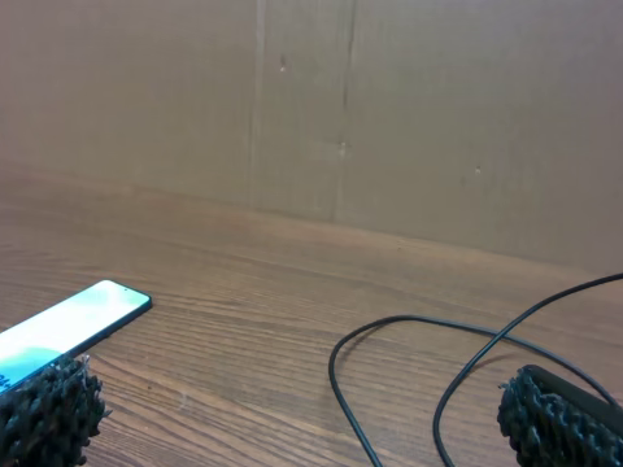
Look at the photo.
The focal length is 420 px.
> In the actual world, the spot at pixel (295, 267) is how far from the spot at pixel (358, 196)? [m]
0.164 meters
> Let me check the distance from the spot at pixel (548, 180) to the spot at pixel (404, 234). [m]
0.198 meters
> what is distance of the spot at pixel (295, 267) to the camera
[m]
0.524 meters
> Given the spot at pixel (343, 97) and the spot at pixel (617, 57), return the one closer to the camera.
the spot at pixel (617, 57)
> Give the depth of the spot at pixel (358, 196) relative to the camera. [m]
0.620 meters
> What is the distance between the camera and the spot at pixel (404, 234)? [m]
0.618 meters
